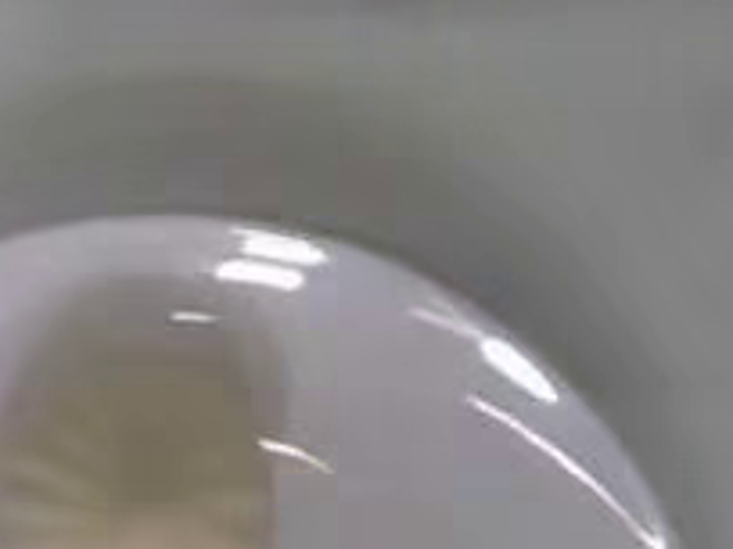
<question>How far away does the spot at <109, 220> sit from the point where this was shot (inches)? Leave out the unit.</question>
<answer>12.2</answer>
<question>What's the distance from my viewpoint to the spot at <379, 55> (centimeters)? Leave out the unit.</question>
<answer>37.0</answer>
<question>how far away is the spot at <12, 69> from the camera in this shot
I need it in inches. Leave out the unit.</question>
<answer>13.2</answer>
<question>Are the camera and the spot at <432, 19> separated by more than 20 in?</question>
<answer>No</answer>
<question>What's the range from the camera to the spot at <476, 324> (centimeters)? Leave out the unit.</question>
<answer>34.1</answer>
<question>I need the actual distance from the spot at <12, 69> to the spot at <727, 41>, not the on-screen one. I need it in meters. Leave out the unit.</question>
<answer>0.223</answer>
